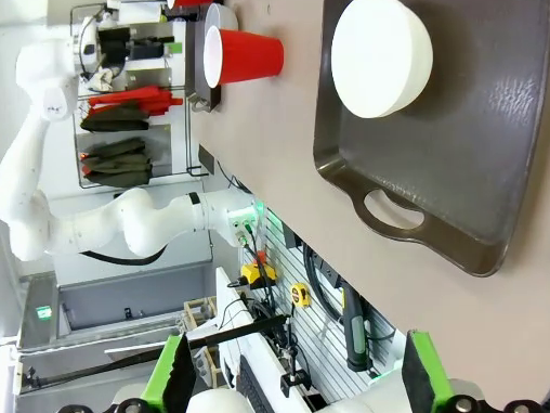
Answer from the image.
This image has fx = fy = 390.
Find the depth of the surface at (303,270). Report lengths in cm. About 95.0cm
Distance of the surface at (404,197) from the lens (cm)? About 38.8cm
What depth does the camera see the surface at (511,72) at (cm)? About 24.9cm
